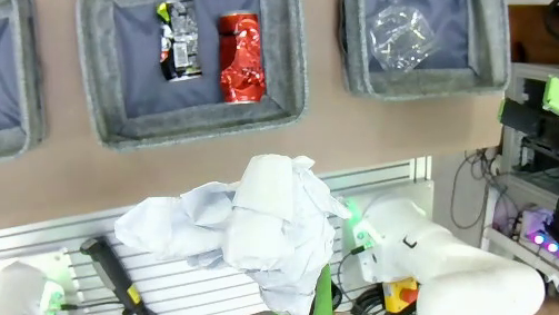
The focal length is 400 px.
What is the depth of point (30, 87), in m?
0.441
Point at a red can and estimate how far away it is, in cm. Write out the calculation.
Position in the image: (239, 28)
Opposite edges: (220, 58), (260, 57)
Span in the image = √((260 - 220)² + (58 - 57)²) = 40 px
Real span ≈ 5.5 cm
Distance from the camera = focal length · real span / span in the image = 400 · 5.5 / 40 = 55.0 cm
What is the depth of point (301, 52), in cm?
51.3
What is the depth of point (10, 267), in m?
0.687
